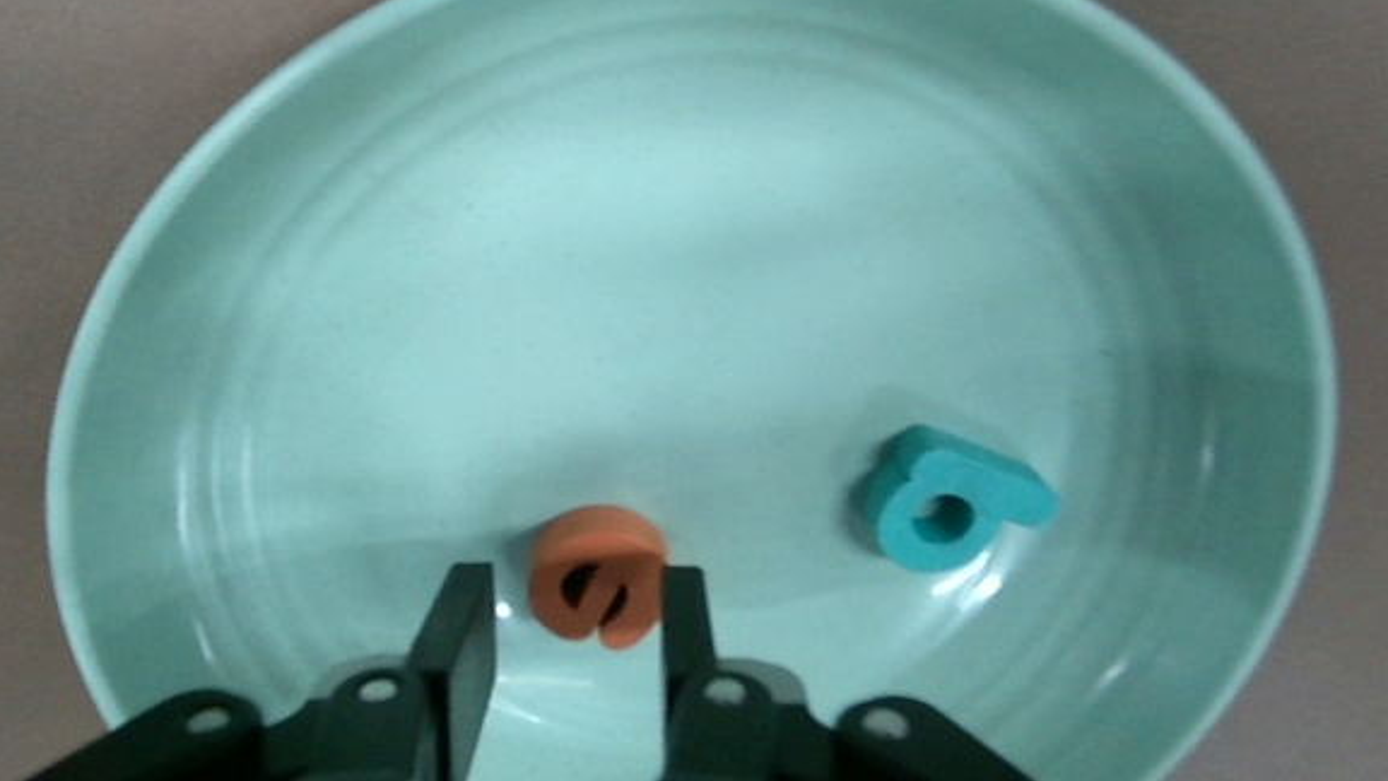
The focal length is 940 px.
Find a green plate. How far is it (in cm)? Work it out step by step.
Position in the image: (348, 184)
Opposite edges: (53, 426), (1332, 342)
Apparent span = √((1332 − 53)² + (426 − 342)²) = 1282 px
Real span ≈ 18.3 cm
Distance from the camera = focal length × real span ÷ apparent span = 940 × 18.3 ÷ 1282 = 13.4 cm
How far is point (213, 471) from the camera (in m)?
0.148
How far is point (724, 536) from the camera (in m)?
0.170
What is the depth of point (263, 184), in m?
0.125
